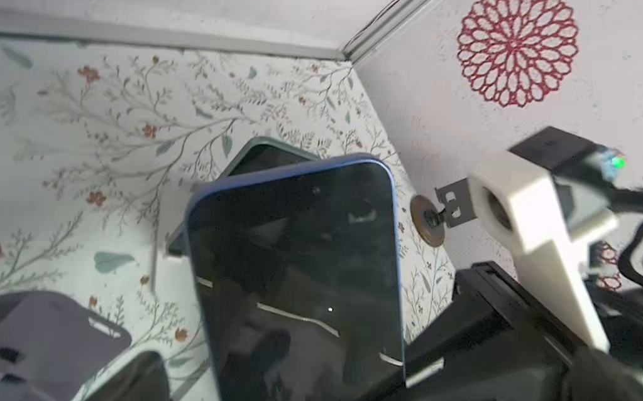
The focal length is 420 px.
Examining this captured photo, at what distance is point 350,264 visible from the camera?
16.0 cm

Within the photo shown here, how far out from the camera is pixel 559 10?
62.4 centimetres

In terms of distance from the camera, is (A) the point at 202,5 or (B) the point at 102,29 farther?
(A) the point at 202,5

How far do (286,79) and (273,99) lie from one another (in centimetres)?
5.6

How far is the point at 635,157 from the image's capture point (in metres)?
0.614

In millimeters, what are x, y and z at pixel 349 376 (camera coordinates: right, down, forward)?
(13, 64, 179)

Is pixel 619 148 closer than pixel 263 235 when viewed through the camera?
No

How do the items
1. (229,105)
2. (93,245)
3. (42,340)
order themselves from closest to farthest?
(42,340), (93,245), (229,105)

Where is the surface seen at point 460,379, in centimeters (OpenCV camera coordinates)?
(5.7, 6.7, 17.8)

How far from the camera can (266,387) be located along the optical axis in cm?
17.2

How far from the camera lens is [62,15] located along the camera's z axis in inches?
18.20

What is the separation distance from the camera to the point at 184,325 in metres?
0.417

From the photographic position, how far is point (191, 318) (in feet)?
1.387

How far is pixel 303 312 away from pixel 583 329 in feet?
0.388

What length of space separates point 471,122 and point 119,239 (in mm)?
604

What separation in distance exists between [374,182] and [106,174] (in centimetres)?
34.4

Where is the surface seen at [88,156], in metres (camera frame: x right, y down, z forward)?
(-0.208, -0.042, 0.413)

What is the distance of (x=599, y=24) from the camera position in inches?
23.46

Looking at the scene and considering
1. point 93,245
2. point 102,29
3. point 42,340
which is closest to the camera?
point 42,340

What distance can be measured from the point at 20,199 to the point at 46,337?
0.479 ft

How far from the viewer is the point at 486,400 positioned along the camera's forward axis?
0.615ft

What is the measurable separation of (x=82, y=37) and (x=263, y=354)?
42.2cm
